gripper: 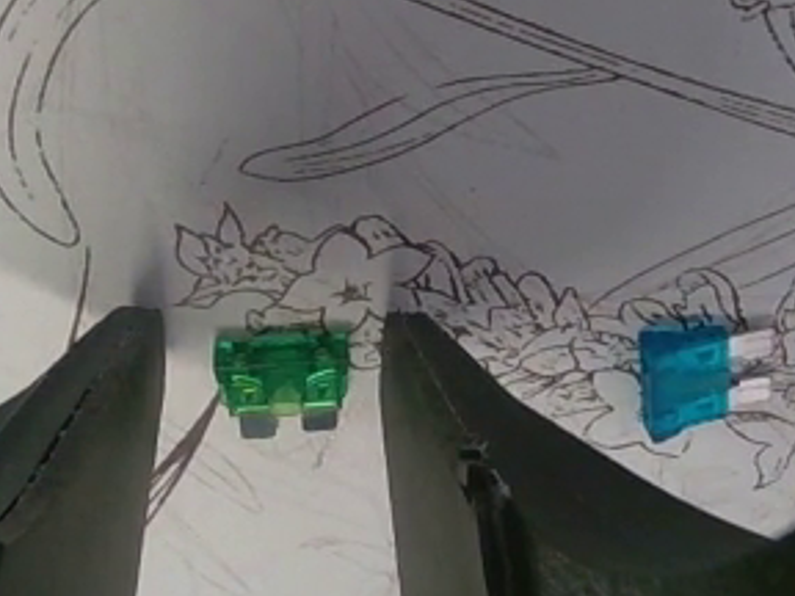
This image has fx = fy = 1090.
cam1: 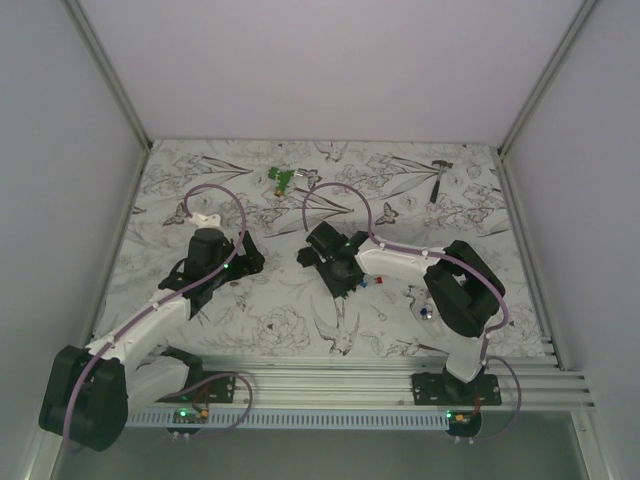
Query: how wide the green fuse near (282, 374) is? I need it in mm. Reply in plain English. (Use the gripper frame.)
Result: Maybe 18 mm.
